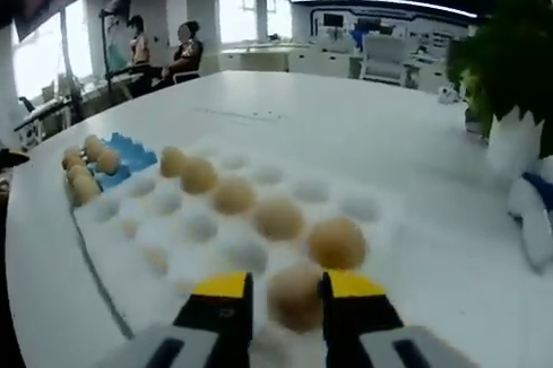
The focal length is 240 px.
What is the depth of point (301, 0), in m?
6.067
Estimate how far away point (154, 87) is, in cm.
220.3
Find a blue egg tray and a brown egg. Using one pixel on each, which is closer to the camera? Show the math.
Blue egg tray: at (130, 159), depth ≈ 29.8 cm
Brown egg: at (278, 217), depth ≈ 18.2 cm
Comparison: 18.2 < 29.8
Closer: brown egg
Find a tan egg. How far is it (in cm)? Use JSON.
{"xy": [336, 239], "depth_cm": 15.4}
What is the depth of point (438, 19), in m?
4.620
